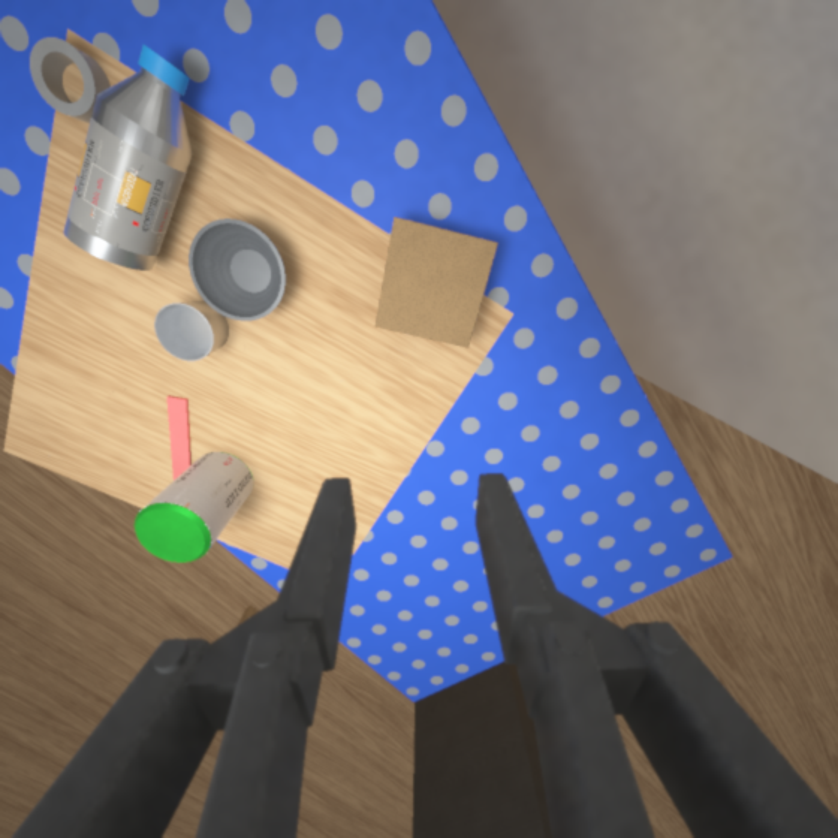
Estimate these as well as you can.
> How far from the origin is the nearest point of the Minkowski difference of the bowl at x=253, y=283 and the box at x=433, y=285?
roughly 0.088 m
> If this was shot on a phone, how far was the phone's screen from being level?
roughly 23°
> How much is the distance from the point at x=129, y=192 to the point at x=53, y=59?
roughly 0.125 m
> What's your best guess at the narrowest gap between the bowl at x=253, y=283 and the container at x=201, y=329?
roughly 0.010 m
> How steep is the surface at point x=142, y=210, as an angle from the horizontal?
roughly 55°
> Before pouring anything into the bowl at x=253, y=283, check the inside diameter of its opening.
roughly 0.080 m
